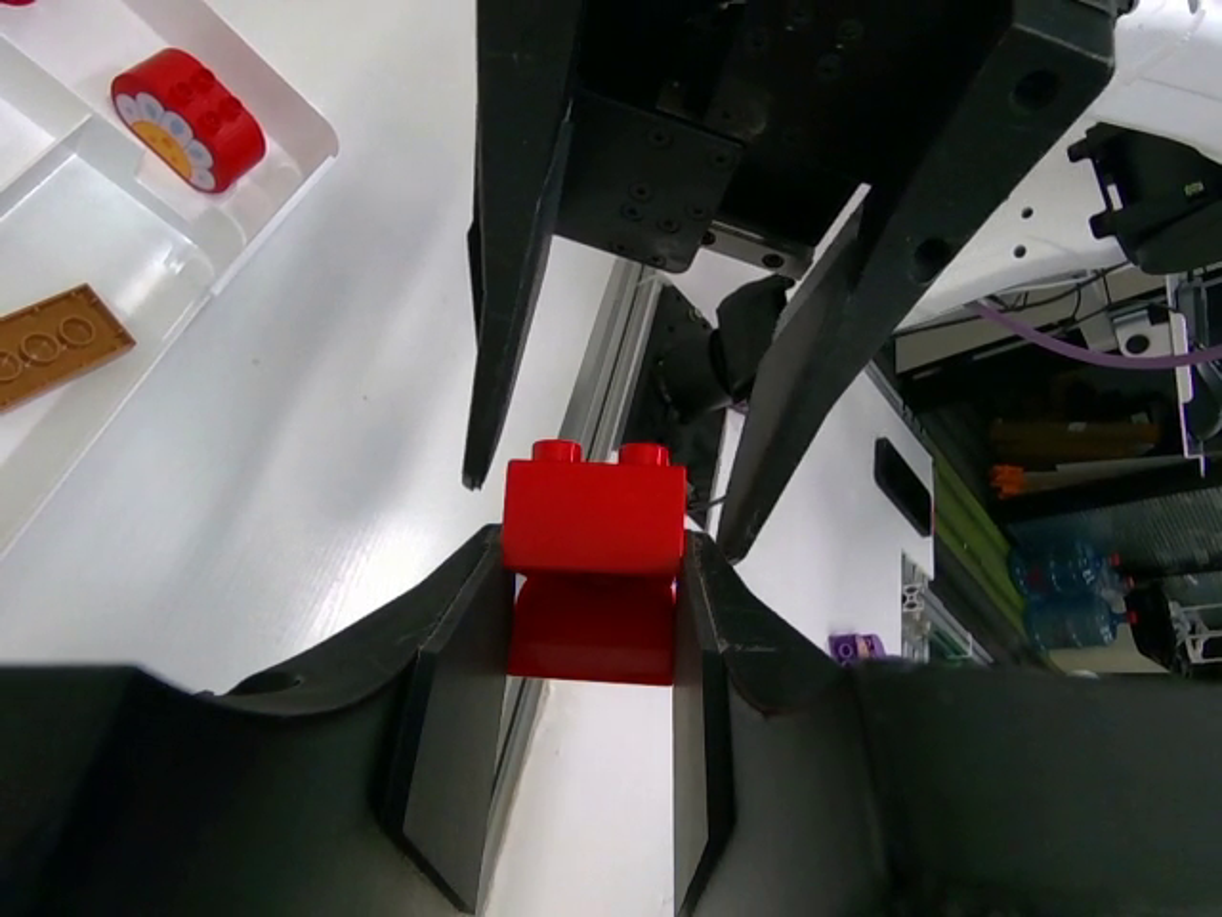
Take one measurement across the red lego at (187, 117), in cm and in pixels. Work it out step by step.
Physical size ≈ 4.8 cm
Edges: (154, 152), (221, 84)
Size in pixels = sqrt((221 - 154)^2 + (152 - 84)^2) = 95 px
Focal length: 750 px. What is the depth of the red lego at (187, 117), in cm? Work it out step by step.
Distance from the camera = focal length * physical size / size in pixels = 750 * 4.8 / 95 = 37.9 cm
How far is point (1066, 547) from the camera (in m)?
4.185
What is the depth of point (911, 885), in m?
0.035
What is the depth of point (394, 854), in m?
0.072
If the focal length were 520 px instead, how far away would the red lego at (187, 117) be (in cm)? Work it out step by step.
Distance from the camera = focal length * physical size / size in pixels = 520 * 4.8 / 95 = 26.3 cm
